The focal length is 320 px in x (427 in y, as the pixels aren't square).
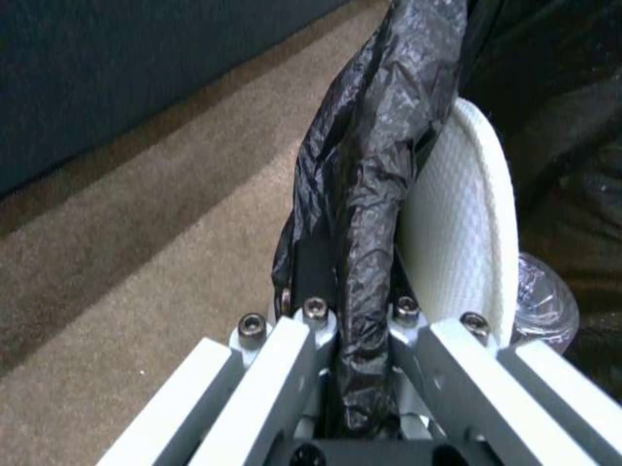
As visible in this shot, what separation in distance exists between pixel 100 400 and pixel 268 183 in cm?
30.5

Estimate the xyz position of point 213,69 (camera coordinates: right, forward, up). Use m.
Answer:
(-0.091, 0.298, 0.115)

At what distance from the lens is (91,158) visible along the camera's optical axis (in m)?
0.457

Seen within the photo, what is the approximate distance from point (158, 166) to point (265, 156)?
0.164 meters

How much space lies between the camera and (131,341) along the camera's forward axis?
37.8 cm

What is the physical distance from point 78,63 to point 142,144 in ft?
0.960

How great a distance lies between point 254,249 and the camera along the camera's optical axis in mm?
459

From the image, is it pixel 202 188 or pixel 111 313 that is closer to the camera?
pixel 111 313

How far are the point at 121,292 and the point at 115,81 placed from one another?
9.21 inches

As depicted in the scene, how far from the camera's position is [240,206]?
0.481 metres

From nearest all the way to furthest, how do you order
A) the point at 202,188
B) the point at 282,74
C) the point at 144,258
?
the point at 144,258 < the point at 202,188 < the point at 282,74

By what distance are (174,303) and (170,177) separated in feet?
0.497

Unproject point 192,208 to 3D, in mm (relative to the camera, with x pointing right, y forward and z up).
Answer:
(-172, 463, 26)

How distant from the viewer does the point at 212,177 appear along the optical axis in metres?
0.491

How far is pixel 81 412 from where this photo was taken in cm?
34.2

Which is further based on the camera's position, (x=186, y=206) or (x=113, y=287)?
(x=186, y=206)

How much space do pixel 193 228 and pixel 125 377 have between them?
16.4cm

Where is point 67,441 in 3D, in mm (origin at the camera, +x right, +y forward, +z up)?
(-254, 329, -165)

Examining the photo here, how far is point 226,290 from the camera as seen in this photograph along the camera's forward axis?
0.427 meters

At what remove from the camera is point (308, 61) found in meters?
0.642

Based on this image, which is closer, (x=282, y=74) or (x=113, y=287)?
(x=113, y=287)

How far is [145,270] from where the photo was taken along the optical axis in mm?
413

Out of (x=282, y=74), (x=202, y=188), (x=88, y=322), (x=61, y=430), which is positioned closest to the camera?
(x=61, y=430)
